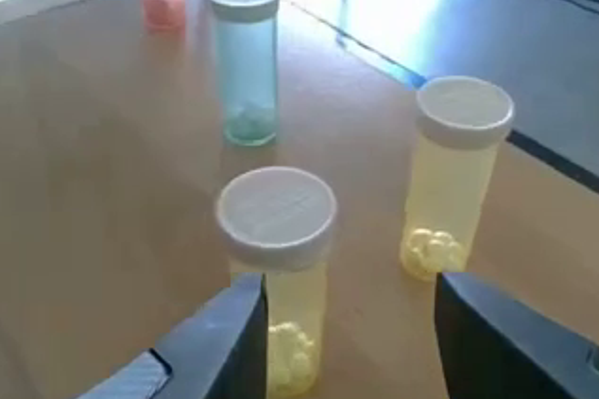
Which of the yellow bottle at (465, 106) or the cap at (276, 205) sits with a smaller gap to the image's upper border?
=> the yellow bottle
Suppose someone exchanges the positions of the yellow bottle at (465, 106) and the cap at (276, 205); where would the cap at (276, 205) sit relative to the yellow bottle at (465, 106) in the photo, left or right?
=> right
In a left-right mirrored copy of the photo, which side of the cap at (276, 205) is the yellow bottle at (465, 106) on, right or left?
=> left
